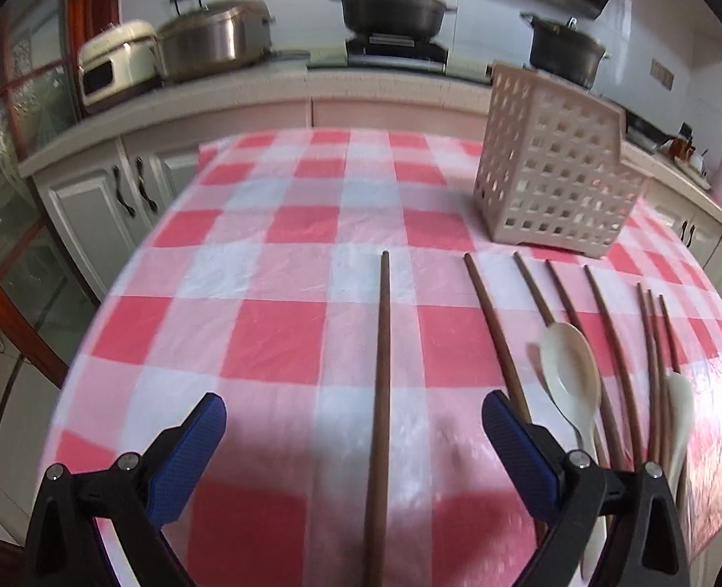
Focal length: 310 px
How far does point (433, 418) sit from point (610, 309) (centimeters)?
19.1 cm
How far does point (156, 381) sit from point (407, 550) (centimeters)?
16.1 cm
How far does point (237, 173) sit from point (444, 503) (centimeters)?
37.1 cm
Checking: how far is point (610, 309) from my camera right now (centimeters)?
20.0 cm
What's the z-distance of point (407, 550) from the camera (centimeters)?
9.9 cm
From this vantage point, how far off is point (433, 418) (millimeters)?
144 mm
